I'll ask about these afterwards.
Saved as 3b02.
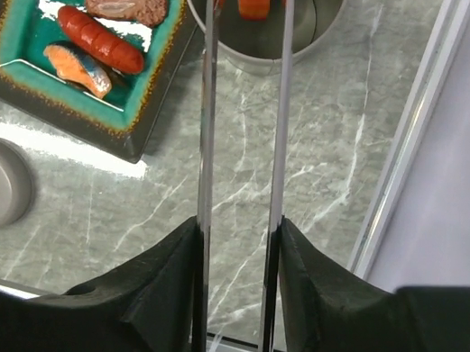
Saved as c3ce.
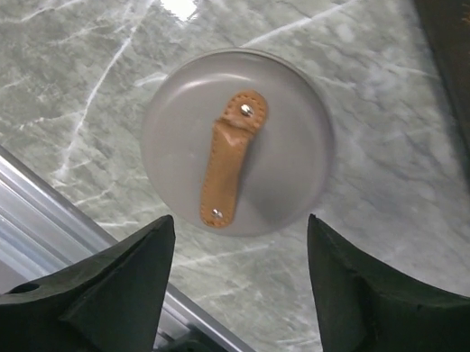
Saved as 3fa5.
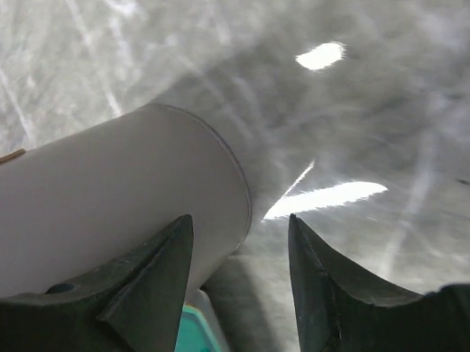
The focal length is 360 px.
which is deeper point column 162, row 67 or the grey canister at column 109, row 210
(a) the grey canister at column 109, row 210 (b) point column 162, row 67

b

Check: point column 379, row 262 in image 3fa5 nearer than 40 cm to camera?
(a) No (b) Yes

b

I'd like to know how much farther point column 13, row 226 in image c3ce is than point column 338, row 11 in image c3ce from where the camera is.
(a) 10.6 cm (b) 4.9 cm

a

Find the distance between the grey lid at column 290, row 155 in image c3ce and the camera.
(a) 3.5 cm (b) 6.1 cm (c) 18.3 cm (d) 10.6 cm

c

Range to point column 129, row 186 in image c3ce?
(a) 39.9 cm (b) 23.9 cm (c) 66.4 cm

b

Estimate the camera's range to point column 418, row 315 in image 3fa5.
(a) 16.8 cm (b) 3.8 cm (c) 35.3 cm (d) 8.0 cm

b

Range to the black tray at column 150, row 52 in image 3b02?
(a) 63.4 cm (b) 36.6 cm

b

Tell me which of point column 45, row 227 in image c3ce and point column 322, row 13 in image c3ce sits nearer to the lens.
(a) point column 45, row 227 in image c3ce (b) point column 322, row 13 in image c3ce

b

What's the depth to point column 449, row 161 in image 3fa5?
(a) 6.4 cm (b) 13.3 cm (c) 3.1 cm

b

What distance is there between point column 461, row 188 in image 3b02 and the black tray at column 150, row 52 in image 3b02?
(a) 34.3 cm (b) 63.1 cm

a

